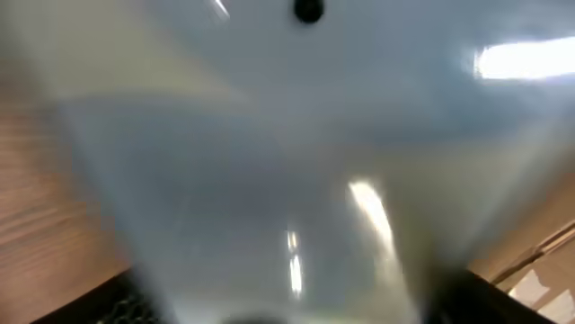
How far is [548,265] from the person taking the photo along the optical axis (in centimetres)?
66.1

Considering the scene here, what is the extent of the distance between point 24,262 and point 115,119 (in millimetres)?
129

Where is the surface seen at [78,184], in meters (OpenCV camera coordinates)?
(-0.141, 0.014, 0.195)

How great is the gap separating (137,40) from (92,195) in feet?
0.399

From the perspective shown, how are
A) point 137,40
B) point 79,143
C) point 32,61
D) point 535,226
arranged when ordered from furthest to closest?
point 535,226 > point 79,143 > point 137,40 > point 32,61

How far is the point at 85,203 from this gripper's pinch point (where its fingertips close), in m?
0.186

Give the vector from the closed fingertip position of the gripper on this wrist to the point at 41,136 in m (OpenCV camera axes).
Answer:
(-0.134, -0.048, 0.063)

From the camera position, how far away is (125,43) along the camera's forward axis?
0.507 ft

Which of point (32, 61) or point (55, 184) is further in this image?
point (55, 184)

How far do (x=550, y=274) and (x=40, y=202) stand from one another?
3.035 ft

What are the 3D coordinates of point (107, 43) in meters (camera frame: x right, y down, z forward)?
(-0.094, -0.062, 0.150)

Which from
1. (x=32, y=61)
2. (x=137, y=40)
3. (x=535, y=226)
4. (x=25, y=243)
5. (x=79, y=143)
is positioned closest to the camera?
(x=32, y=61)

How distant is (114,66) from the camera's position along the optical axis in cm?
15.9

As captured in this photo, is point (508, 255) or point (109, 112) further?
point (508, 255)

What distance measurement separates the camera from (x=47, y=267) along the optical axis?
22.4cm

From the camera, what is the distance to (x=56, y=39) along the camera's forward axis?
134mm

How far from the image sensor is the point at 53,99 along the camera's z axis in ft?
0.491

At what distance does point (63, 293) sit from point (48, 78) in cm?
21.6

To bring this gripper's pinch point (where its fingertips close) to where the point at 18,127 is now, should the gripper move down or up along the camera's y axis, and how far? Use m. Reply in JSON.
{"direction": "up", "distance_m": 0.052}

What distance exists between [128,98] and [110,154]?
47mm

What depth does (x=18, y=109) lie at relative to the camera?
0.142 meters

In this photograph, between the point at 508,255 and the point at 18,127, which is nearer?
the point at 18,127

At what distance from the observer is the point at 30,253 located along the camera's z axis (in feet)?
0.670

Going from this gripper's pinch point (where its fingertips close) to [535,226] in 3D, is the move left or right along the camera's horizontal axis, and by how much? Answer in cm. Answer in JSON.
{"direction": "right", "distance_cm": 56.6}

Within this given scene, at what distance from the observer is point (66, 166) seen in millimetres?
180

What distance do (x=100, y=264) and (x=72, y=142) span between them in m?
0.151

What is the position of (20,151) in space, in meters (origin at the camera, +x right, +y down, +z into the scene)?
(-0.144, -0.006, 0.155)
